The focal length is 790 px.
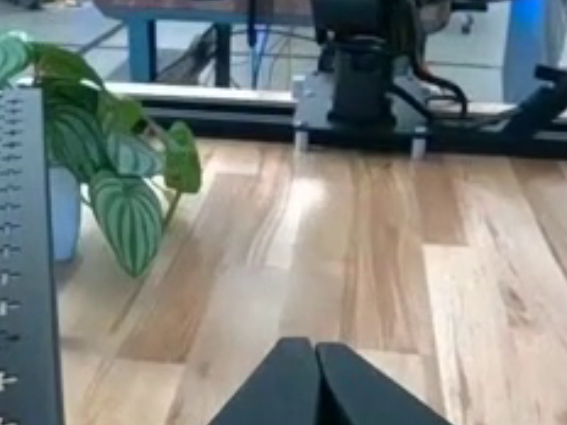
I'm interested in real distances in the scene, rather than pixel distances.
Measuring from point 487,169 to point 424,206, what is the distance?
109 millimetres

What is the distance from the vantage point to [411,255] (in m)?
0.52

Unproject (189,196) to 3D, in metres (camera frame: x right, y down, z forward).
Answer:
(-0.071, -0.012, 0.595)

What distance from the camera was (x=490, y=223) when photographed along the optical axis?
56.8cm

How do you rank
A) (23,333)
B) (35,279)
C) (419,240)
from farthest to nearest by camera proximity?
(419,240)
(35,279)
(23,333)

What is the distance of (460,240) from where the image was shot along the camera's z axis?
541 mm

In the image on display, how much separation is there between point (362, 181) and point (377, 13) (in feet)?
0.55

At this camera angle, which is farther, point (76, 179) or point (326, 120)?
point (326, 120)

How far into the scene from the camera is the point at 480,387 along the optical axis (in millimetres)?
388

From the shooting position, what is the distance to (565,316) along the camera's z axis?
1.484ft

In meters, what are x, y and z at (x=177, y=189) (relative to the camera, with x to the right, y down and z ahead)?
(-0.077, -0.016, 0.568)

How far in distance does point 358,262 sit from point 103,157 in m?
0.17

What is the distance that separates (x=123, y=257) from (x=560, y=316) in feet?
0.81

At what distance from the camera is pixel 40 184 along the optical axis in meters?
0.25

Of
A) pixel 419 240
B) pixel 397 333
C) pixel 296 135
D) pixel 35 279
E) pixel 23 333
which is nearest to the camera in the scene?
pixel 23 333

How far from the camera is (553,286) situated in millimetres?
486

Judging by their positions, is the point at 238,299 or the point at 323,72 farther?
the point at 323,72

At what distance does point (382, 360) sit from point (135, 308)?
142 mm

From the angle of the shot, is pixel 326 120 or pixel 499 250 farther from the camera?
pixel 326 120

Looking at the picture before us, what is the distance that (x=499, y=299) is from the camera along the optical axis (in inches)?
18.42

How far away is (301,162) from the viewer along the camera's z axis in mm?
671

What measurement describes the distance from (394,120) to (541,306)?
307 mm

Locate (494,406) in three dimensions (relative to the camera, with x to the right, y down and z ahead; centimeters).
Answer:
(9.9, 9.2, 37.4)
